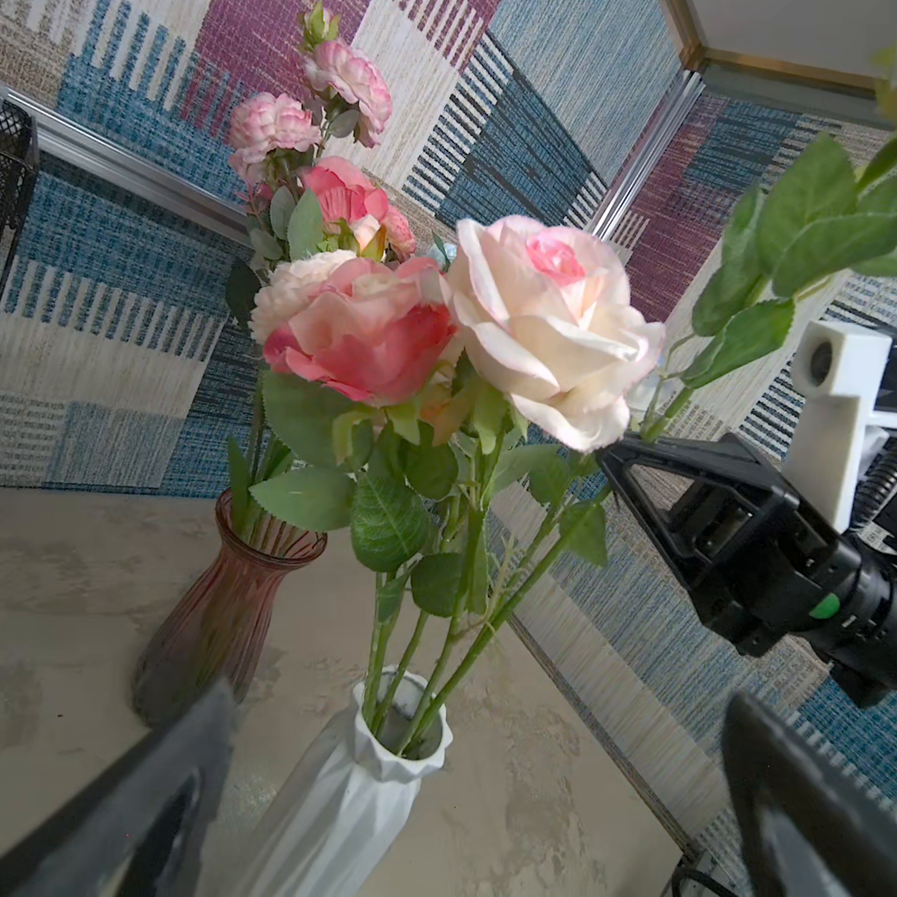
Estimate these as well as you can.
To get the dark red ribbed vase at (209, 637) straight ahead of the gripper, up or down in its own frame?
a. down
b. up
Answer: a
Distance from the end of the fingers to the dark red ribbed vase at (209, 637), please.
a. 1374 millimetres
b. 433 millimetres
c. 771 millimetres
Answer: b
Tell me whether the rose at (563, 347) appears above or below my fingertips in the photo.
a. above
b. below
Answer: a
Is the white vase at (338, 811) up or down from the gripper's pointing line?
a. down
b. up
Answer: a
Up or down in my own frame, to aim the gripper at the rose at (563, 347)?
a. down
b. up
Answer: b
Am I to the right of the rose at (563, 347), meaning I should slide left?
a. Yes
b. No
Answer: b
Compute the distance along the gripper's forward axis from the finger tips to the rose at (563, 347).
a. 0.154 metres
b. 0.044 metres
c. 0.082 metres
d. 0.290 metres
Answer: c
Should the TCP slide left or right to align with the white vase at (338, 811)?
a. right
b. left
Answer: b
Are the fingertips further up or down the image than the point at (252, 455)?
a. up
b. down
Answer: b
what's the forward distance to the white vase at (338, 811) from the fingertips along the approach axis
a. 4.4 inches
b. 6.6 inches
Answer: a
